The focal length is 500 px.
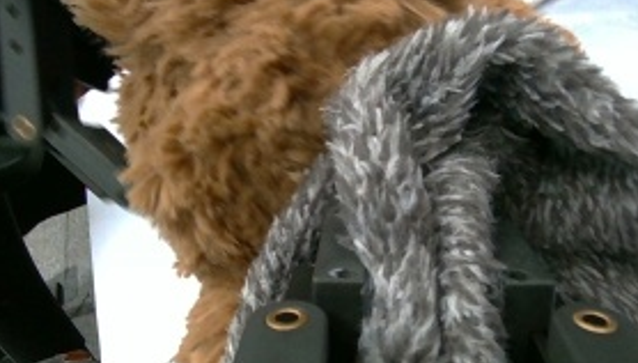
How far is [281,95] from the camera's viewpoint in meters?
0.130

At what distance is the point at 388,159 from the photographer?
3.13 inches

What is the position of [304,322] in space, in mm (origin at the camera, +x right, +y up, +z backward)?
(-2, -20, -69)

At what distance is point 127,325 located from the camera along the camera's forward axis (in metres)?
0.276

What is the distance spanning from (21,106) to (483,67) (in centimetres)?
13.2

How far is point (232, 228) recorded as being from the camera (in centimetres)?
14.1

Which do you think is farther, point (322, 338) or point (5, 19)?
point (5, 19)

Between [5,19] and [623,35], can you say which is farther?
[623,35]

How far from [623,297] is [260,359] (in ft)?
0.228

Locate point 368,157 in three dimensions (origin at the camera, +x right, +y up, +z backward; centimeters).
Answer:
(0.8, 0.4, -8.0)

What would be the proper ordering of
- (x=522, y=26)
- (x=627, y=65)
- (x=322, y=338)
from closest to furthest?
(x=322, y=338)
(x=522, y=26)
(x=627, y=65)

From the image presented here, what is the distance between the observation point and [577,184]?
9.2 centimetres

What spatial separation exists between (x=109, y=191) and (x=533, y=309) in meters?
0.130

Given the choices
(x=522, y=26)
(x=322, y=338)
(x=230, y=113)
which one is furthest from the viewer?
(x=230, y=113)

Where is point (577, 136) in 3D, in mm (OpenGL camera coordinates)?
(46, 8, -86)

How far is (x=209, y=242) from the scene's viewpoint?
0.141 meters

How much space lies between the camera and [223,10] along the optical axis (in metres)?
0.139

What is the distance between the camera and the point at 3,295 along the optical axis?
19.10 inches

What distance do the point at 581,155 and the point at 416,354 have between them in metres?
0.051

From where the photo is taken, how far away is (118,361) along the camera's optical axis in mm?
259

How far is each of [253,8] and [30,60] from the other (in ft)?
0.218

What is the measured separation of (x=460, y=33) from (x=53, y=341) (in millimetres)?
560

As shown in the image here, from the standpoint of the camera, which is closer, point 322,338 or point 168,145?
point 322,338
